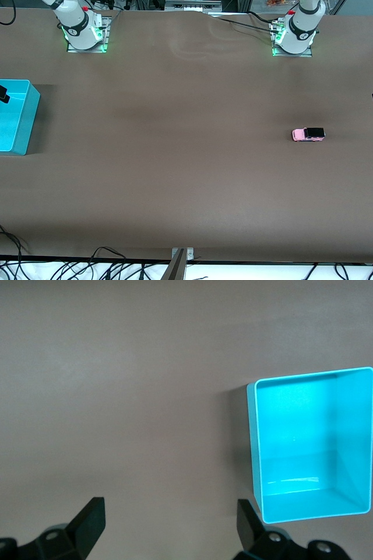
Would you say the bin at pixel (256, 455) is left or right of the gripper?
right
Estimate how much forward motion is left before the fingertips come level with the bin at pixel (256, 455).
36.0 centimetres
